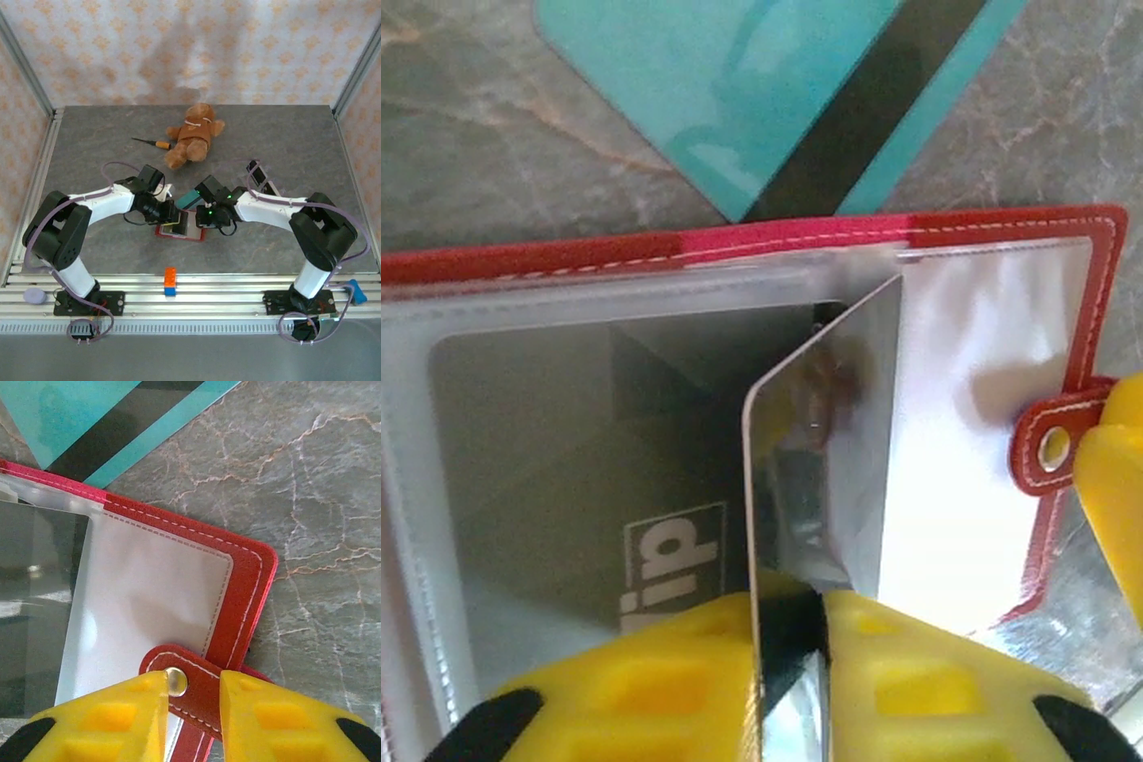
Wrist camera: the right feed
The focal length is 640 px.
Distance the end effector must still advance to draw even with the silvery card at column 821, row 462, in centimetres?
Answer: 0.9
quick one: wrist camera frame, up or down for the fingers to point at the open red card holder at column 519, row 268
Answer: up
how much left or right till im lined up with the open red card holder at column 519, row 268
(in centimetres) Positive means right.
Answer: -3.2
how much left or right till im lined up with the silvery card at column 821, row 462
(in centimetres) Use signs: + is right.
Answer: 0.3
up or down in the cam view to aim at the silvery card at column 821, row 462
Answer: up
